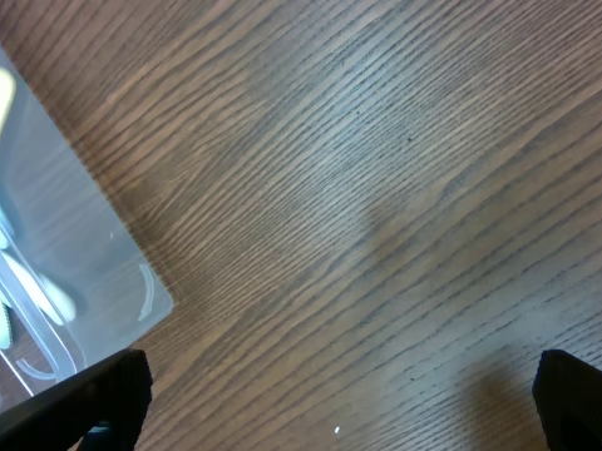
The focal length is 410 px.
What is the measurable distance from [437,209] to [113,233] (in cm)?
21.3

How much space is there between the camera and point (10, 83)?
282 millimetres

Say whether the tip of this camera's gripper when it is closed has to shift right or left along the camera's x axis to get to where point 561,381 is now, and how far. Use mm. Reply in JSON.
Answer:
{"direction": "right", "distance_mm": 46}

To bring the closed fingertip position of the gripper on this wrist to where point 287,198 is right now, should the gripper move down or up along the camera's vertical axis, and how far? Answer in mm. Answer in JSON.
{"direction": "up", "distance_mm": 51}

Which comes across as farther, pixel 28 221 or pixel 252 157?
pixel 28 221

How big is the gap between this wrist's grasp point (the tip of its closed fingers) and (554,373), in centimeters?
4.8

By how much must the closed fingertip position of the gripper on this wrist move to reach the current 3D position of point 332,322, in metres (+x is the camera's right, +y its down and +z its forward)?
(0.012, 0.025, 0.155)

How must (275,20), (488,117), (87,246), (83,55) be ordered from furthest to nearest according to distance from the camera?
(87,246) → (83,55) → (275,20) → (488,117)

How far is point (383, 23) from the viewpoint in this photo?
21.2cm

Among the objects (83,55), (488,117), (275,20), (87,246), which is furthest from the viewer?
(87,246)

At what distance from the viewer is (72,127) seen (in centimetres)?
28.3

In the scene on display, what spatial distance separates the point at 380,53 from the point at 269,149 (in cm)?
8.3

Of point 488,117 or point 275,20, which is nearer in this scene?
point 488,117

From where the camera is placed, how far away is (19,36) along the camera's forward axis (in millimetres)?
283

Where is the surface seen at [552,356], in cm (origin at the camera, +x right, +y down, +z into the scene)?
(5.5, 2.9, 8.4)

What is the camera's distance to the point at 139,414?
96mm

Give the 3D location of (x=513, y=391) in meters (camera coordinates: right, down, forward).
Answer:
(0.122, 0.095, 0.223)

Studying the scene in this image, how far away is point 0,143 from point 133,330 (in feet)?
0.520

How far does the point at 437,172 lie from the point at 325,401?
160 mm

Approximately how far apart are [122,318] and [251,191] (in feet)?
0.449

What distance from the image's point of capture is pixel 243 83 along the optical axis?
0.793 feet

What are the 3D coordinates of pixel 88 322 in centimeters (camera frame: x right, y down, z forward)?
(-15.2, 7.0, 30.7)

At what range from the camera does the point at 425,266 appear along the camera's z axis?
0.743ft

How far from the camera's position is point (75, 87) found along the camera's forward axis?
27.7cm

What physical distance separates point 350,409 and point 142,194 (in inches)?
7.59

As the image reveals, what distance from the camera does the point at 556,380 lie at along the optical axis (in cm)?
8.1

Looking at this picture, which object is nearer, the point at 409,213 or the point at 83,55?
the point at 409,213
